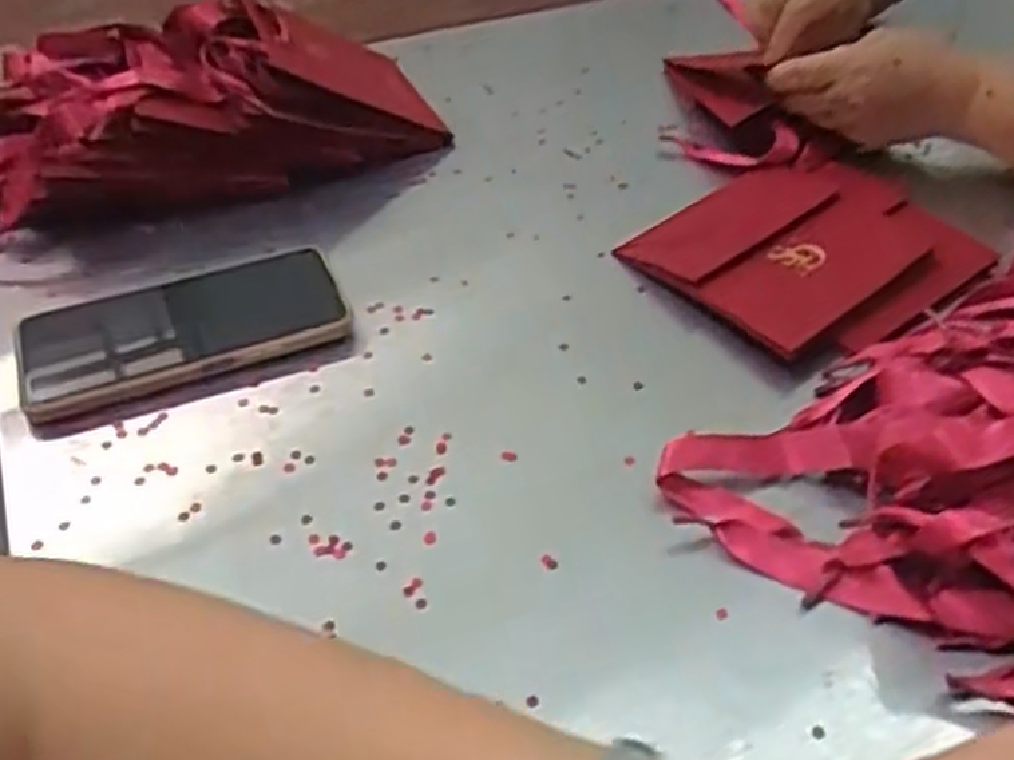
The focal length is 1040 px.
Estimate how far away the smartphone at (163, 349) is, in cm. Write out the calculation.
Edges: (17, 379), (339, 289)
Physical size across the view ≈ 17.9 cm
Size in pixels = √((339 - 17)² + (379 - 289)²) = 334 px
Depth = focal length · physical size / size in pixels = 1040 · 17.9 / 334 = 55.7 cm
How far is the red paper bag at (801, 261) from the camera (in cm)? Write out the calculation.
Edges: (613, 251), (993, 261)
Physical size across the view ≈ 23.2 cm
Size in pixels = √((993 - 613)² + (261 - 251)²) = 380 px
Depth = focal length · physical size / size in pixels = 1040 · 23.2 / 380 = 63.5 cm
